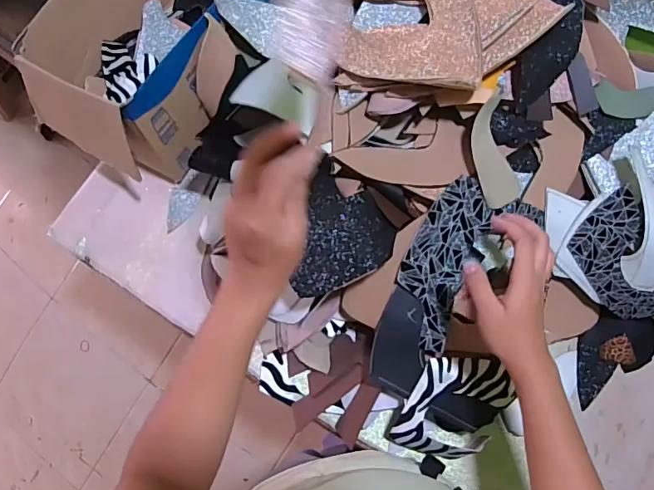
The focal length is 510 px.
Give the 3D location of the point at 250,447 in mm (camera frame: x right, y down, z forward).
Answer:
(-206, 536, 1271)

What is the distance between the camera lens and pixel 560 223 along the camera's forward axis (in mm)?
533

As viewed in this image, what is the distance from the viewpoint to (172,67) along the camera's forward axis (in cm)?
52.1

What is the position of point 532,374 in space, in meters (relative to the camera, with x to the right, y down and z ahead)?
(0.173, 0.111, 0.400)

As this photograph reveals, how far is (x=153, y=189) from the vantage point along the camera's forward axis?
2.155 feet

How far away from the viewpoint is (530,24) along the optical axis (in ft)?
1.592

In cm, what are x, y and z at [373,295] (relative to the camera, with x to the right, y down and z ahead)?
(4.8, 5.3, 53.8)

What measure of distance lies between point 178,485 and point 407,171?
0.374 m

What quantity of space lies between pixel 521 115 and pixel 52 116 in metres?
0.580

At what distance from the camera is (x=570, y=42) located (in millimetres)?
513

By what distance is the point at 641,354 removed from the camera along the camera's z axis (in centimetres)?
57.3

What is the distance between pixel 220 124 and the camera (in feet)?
1.955

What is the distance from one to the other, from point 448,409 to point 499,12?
17.24 inches

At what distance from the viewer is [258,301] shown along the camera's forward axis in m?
0.388

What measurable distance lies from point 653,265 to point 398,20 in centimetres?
41.0

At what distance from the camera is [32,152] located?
1.470 m

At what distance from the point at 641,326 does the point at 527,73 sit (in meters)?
0.349
